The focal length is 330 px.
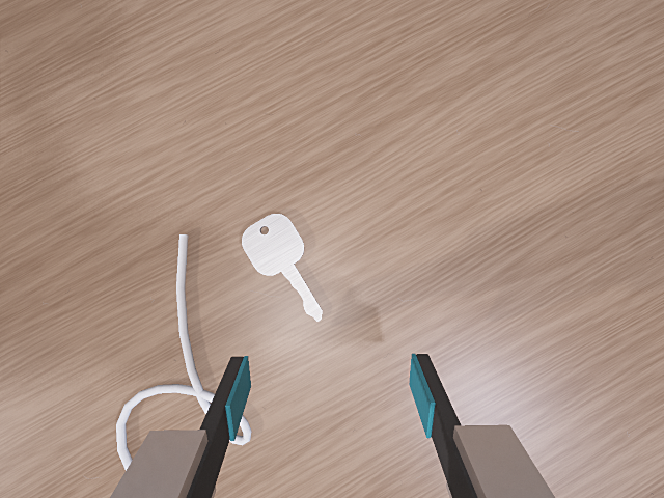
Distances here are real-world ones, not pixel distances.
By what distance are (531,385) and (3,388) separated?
0.242 metres

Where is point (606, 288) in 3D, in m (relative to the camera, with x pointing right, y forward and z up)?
(0.131, 0.158, -0.019)

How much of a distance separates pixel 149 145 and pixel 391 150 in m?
0.113

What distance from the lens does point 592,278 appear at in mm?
158

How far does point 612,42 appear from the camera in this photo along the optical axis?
0.162m

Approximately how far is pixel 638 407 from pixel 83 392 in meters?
0.258

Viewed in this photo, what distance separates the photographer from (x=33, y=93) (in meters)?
0.154

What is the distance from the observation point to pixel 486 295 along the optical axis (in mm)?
156

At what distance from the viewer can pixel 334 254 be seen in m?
0.155

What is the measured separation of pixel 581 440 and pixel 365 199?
152 millimetres

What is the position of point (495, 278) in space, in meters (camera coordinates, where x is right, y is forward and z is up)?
(0.077, 0.157, -0.014)

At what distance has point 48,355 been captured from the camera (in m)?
0.150

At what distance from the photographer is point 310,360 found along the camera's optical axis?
153 mm

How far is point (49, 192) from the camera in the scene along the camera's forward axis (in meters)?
0.152
